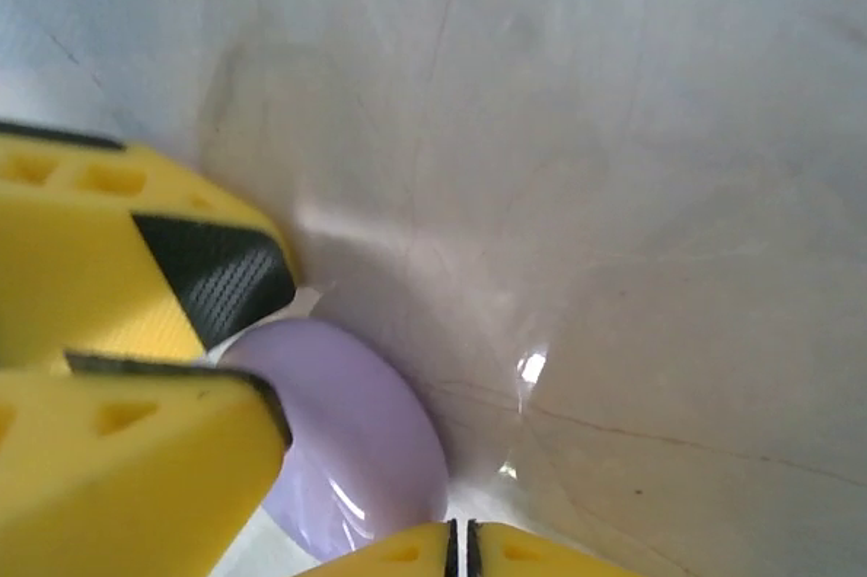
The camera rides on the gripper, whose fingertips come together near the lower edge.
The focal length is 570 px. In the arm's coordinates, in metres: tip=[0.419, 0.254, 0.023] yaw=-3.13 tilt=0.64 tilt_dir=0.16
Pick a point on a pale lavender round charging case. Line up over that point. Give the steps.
Pale lavender round charging case: at (363, 472)
Where the gripper would land: (494, 513)
Gap right in the picture ~ -0.011 m
Gap up in the picture ~ 0.018 m
Picture right, in the arm's axes = (cos(yaw), sin(yaw)) = (cos(-3.13), sin(-3.13)) = (-1.000, -0.012)
Picture up, in the arm's axes = (-sin(yaw), cos(yaw)) = (0.012, -1.000)
Move = gap right * picture right + gap up * picture up = -0.011 * (-1.000, -0.012) + 0.018 * (0.012, -1.000) = (0.011, -0.018) m
New position = tip + move = (0.419, 0.254) + (0.011, -0.018) = (0.430, 0.236) m
Length of the move = sqrt(0.011**2 + (-0.018)**2) = 0.021 m
Lined up already (within 0.02 m)? 0.021 >= 0.02, so no
